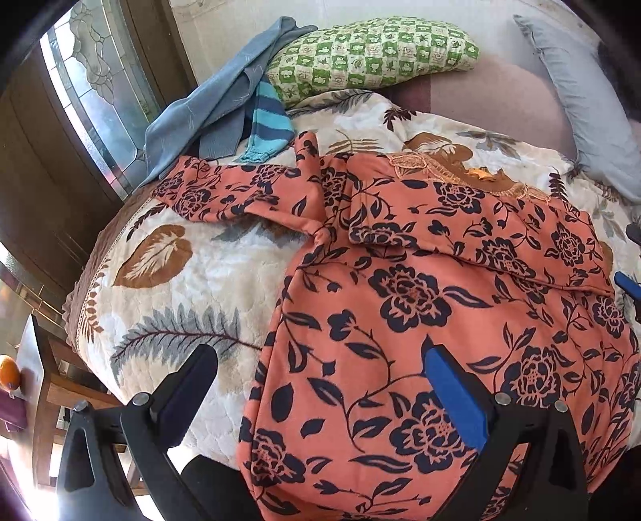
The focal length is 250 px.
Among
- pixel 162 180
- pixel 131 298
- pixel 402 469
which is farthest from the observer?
pixel 162 180

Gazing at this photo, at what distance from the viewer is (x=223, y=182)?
369 millimetres

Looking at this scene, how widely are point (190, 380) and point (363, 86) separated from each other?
602 mm

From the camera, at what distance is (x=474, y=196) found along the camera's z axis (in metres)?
0.252

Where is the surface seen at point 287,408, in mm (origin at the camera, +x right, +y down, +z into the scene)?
(-26, 107, 177)

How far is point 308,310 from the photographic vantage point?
0.213m

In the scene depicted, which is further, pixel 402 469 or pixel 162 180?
pixel 162 180

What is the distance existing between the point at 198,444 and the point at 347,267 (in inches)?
9.41

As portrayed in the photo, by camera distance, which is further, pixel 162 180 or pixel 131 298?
pixel 162 180

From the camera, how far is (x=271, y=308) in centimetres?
22.2

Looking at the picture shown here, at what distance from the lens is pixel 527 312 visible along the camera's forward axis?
17.7 cm

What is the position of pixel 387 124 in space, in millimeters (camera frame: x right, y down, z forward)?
(135, -303, 412)

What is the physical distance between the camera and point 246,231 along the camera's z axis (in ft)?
0.962

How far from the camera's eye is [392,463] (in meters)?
0.146

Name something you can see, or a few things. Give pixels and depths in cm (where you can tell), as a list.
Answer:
- lace neckline (436, 172)
- leaf-print bedspread (172, 289): 26.2 cm
- grey pillow (589, 108)
- grey-blue garment (224, 100): 38.6 cm
- green checked pillow (372, 55)

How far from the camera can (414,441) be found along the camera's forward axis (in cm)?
15.1

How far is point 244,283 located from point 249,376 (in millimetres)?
92

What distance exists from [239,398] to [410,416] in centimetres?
14.5
